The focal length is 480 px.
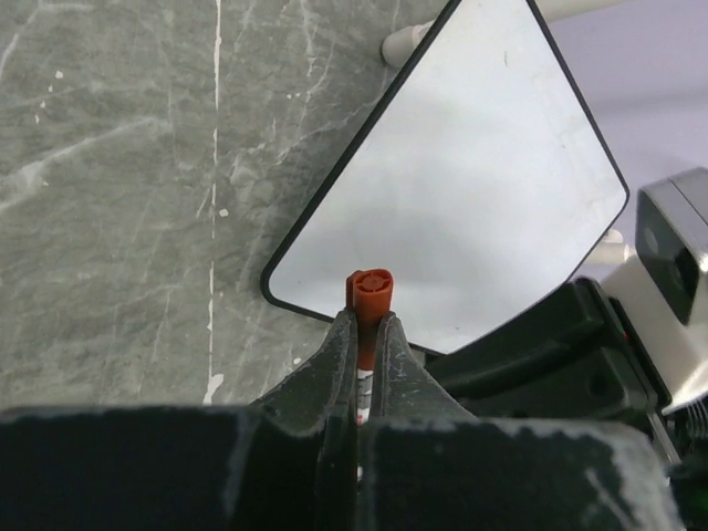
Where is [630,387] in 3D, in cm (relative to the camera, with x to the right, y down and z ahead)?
(9.4, 4.2, 15.5)

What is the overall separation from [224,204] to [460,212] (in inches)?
8.02

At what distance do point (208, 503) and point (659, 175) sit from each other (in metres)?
0.867

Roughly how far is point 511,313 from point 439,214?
0.234m

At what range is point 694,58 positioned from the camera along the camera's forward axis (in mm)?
691

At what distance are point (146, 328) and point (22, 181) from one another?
0.110 m

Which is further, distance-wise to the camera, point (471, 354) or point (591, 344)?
point (471, 354)

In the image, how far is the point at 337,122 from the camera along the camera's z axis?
45.9cm

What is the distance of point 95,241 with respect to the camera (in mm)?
302

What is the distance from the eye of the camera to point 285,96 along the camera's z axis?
0.411 m

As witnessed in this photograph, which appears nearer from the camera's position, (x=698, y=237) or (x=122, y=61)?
(x=698, y=237)

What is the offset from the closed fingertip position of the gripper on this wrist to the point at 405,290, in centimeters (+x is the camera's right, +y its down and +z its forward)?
(4.2, 0.5, 29.9)

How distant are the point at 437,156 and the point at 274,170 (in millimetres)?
135

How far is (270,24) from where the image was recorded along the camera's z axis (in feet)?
1.307

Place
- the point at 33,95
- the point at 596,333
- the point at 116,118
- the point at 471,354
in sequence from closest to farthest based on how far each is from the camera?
1. the point at 596,333
2. the point at 471,354
3. the point at 33,95
4. the point at 116,118

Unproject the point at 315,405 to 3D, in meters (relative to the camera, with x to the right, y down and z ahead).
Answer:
(-0.006, 0.023, 0.079)

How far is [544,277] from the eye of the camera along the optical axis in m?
0.582

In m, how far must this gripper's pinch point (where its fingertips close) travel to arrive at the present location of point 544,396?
0.075

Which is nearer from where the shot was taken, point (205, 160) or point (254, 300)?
point (205, 160)

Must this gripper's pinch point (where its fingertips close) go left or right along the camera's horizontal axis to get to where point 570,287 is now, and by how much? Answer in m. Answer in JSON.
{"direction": "right", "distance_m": 0.080}

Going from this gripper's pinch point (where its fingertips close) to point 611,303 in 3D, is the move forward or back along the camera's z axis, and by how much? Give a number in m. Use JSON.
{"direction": "forward", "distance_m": 0.040}

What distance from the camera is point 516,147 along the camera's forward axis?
421 millimetres

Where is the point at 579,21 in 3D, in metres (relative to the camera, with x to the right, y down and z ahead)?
(0.395, -0.428, 0.803)

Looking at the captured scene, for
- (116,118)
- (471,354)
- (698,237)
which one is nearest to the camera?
(698,237)

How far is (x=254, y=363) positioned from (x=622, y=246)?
0.550 m

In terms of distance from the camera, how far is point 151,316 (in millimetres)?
327

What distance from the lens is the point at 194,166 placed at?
0.349 m
